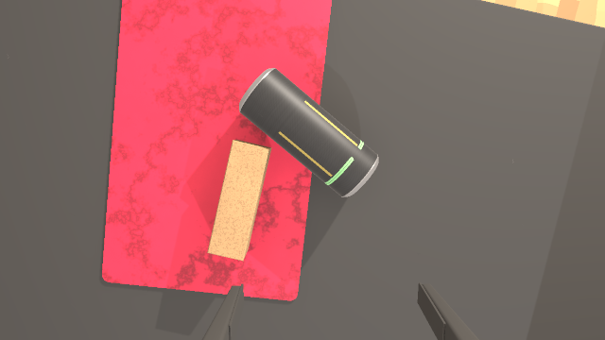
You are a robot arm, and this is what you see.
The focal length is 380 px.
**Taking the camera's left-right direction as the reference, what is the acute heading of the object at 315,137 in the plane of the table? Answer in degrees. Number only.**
40

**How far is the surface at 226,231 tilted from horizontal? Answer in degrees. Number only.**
0

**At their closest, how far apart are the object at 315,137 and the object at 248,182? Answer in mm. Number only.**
8

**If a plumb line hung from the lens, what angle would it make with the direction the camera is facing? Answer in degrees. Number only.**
5

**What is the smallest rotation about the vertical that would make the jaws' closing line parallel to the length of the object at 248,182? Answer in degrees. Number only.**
76

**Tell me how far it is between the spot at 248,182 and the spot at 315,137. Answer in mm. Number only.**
75

